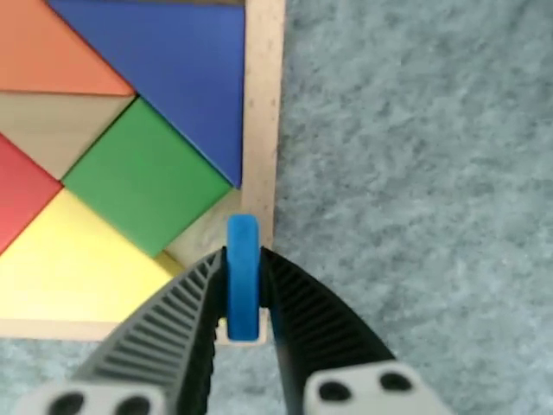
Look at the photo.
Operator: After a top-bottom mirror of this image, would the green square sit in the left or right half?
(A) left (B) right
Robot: A
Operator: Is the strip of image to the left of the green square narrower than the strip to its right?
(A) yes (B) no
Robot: A
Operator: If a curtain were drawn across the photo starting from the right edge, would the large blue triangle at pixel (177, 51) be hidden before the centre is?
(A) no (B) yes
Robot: A
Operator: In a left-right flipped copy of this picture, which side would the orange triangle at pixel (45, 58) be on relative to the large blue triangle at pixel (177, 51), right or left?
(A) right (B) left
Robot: A
